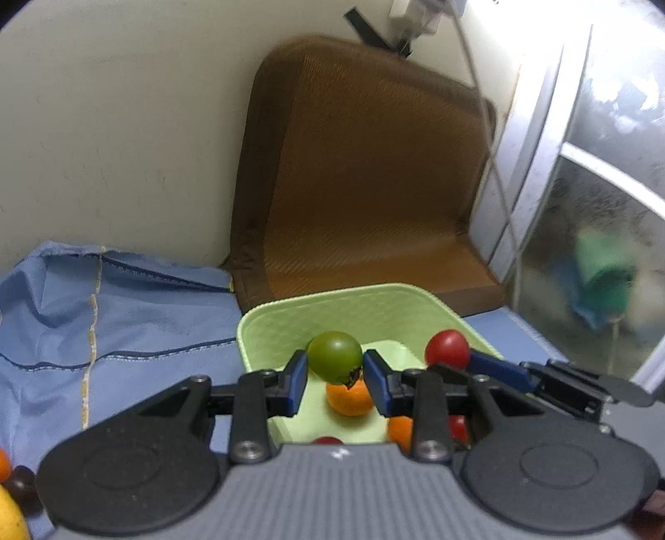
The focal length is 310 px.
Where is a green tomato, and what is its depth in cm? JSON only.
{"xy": [334, 360], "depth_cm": 14.6}
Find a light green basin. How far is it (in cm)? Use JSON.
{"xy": [357, 310], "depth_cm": 26.3}
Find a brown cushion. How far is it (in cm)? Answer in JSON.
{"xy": [366, 175], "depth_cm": 33.7}
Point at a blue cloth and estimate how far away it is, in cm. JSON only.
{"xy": [104, 324], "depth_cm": 21.5}
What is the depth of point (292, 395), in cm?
10.4
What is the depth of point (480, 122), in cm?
36.6
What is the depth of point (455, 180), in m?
0.416
